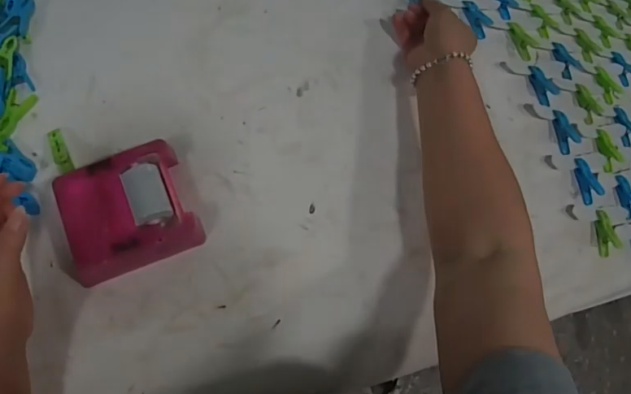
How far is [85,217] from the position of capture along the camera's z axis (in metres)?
0.38

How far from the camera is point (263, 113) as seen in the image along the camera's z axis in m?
0.48

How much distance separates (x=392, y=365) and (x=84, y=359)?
27.5cm

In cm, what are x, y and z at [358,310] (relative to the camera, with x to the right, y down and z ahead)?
(3.9, 10.1, 44.3)

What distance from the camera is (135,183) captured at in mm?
405

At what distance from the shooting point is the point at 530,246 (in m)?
0.37

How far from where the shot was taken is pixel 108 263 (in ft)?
1.26

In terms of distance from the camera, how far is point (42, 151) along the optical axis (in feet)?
1.41

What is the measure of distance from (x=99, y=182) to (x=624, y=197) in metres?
0.59

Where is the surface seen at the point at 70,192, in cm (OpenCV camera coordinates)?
(-20.5, -1.1, 38.9)

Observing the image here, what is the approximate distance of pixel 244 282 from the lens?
0.43 m

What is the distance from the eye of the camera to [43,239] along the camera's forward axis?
0.41 meters

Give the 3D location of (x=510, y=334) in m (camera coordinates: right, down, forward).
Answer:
(0.127, 0.081, 0.295)

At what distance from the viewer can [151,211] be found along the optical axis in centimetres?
39.8
